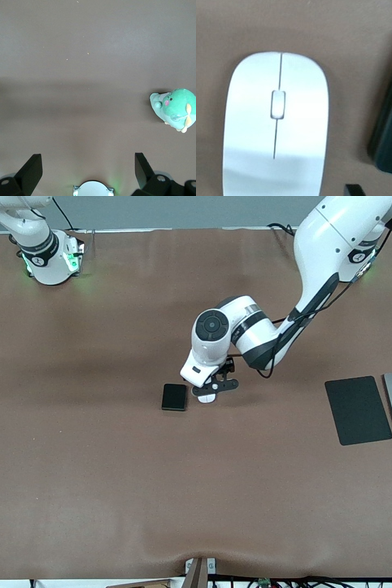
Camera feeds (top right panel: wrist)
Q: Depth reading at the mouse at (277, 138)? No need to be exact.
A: Estimated at 16 cm.
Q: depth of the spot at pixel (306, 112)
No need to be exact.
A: Maybe 16 cm.
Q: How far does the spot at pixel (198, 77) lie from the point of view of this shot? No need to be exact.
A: Roughly 18 cm.
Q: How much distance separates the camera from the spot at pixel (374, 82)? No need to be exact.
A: That's 19 cm.
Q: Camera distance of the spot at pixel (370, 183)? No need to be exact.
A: About 20 cm from the camera.
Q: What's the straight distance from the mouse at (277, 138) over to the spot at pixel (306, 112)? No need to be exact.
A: Looks like 2 cm.
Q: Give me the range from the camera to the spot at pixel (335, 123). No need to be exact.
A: It's about 19 cm away.
